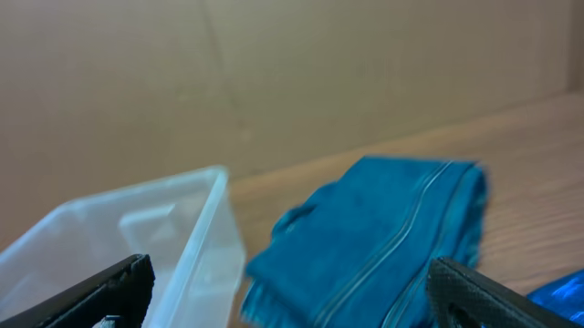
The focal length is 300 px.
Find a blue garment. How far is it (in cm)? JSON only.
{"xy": [338, 273], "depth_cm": 28.4}
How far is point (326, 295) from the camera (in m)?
0.27
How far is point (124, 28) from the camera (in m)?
0.54
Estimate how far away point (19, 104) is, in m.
0.59
